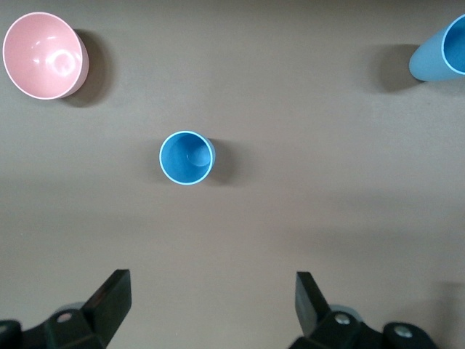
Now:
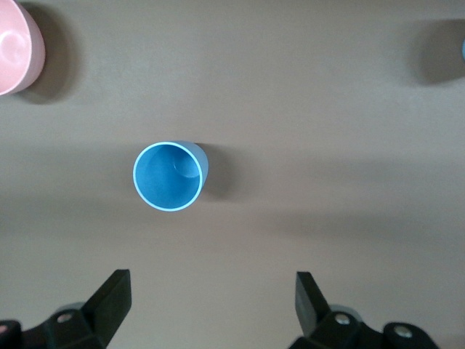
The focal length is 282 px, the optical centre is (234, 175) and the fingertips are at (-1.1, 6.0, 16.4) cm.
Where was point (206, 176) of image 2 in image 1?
[213, 163]
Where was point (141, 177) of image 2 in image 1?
[164, 158]
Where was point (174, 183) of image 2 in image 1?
[187, 167]
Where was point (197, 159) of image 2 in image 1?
[209, 145]
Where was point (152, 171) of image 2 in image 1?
[172, 156]
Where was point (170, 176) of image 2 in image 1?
[184, 162]
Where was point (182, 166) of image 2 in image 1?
[193, 157]
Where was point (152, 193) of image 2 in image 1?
[171, 171]
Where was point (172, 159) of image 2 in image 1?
[186, 151]
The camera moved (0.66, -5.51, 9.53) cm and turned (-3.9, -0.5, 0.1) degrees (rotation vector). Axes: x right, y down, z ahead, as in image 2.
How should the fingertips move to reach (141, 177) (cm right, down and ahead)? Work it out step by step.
Same point in image 1: (164, 158)
Lens distortion: small
Without the rotation = (164, 158) rotated by (3.9, 0.5, -0.1) degrees = (166, 139)
Parallax in y = 139 − 177 = -38 px
Pixels from centre = 139 − 175 = -36 px
Depth = (focal length × move down − pixels from centre × move ahead) ÷ parallax = (282 × (-5.51) − (-36) × 9.53) ÷ (-38) = (-1553.82 − (-343.08)) ÷ (-38) = -1210.74 ÷ (-38) = 31.9 cm
Right of the camera = (x − centre x) × depth ÷ focal length = (141 − 234) × 31.9 ÷ 282 = -10.5 cm
Down from the camera = (y − centre y) × depth ÷ focal length = (177 − 175) × 31.9 ÷ 282 = 0.2 cm
Offset = (right, down, depth) − fingertips = (-10.5, 0.2, 31.9) − (-1.1, 6.0, 16.4) = (-9.4, -5.8, 15.5) cm
Between the fingers? no
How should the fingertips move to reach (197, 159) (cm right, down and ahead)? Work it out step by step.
Same point in image 1: (209, 145)
Lens distortion: small
Without the rotation = (209, 145) rotated by (3.9, 0.5, -0.1) degrees = (211, 125)
Parallax in y = 125 − 159 = -34 px
Pixels from centre = 125 − 175 = -50 px
Depth = (focal length × move down − pixels from centre × move ahead) ÷ parallax = (282 × (-5.51) − (-50) × 9.53) ÷ (-34) = (-1553.82 − (-476.5)) ÷ (-34) = -1077.32 ÷ (-34) = 31.7 cm
Right of the camera = (x − centre x) × depth ÷ focal length = (197 − 234) × 31.7 ÷ 282 = -4.2 cm
Down from the camera = (y − centre y) × depth ÷ focal length = (159 − 175) × 31.7 ÷ 282 = -1.8 cm
Offset = (right, down, depth) − fingertips = (-4.2, -1.8, 31.7) − (-1.1, 6.0, 16.4) = (-3.1, -7.8, 15.3) cm
Between the fingers? no
